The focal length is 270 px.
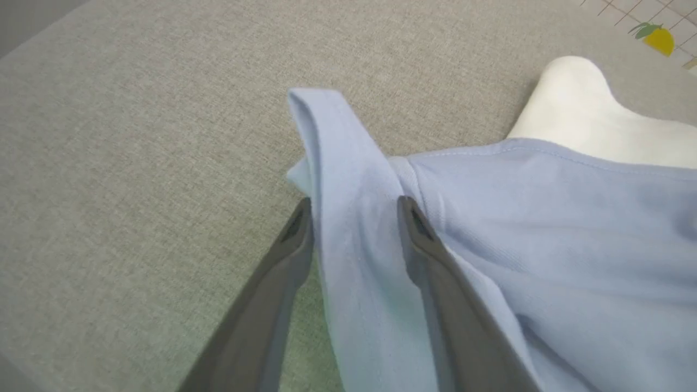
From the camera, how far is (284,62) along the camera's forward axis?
162 mm

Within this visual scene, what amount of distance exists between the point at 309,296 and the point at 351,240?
32 millimetres

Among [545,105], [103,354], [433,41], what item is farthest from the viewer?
[433,41]

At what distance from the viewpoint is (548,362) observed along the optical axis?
11.7 centimetres

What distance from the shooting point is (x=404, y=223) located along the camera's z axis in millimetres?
95

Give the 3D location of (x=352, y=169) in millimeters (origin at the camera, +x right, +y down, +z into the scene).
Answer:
(2, -8, 121)

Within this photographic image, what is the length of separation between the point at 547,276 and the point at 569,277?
0.042ft

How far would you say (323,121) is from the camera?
11.9 centimetres

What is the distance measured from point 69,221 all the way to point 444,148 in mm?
191

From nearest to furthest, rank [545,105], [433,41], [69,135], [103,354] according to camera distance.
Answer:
1. [103,354]
2. [69,135]
3. [545,105]
4. [433,41]

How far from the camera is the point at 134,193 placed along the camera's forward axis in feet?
0.412

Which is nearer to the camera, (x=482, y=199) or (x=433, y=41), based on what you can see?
(x=482, y=199)

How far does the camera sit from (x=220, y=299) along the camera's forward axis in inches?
4.54

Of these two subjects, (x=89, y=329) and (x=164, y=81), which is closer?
(x=89, y=329)

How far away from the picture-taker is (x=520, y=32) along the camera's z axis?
20.8 cm

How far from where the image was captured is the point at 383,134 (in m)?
0.150

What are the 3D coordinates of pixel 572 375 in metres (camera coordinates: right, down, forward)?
(0.104, 0.088, 0.116)

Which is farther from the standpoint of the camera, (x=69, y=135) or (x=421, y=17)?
(x=421, y=17)

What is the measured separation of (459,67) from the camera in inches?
7.00

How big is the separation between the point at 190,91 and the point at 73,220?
0.086 metres

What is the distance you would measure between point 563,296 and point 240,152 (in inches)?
6.73

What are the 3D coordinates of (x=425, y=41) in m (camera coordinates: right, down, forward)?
(0.054, -0.101, 0.185)

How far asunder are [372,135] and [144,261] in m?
0.126
